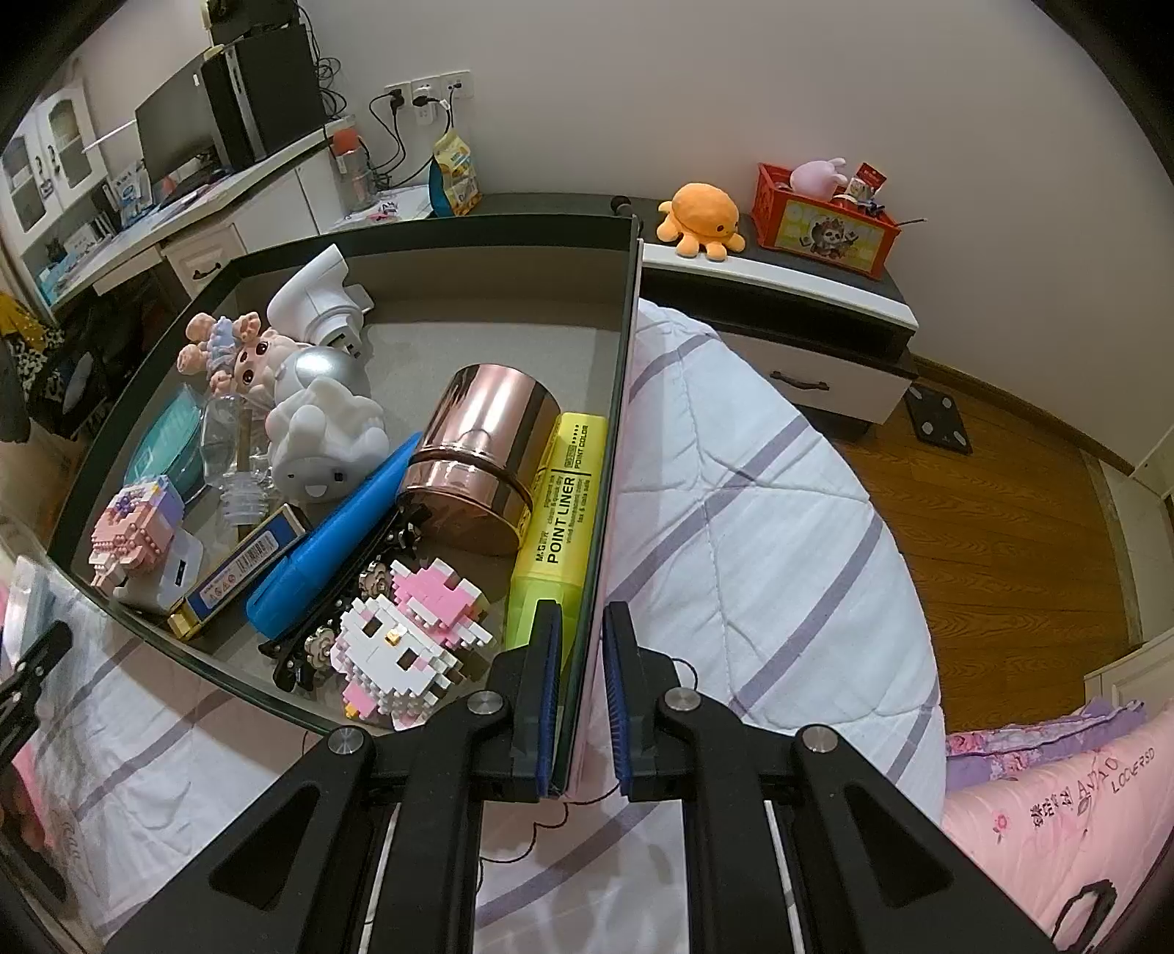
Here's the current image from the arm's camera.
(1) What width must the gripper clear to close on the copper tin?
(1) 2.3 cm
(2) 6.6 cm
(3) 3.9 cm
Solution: 3
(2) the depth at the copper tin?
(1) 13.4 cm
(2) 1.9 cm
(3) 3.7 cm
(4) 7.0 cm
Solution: 1
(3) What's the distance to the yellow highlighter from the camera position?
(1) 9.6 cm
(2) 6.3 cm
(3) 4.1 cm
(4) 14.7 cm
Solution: 4
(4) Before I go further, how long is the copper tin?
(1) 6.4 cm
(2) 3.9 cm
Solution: 1
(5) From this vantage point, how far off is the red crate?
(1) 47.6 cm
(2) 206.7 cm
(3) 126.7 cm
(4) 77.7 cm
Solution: 4
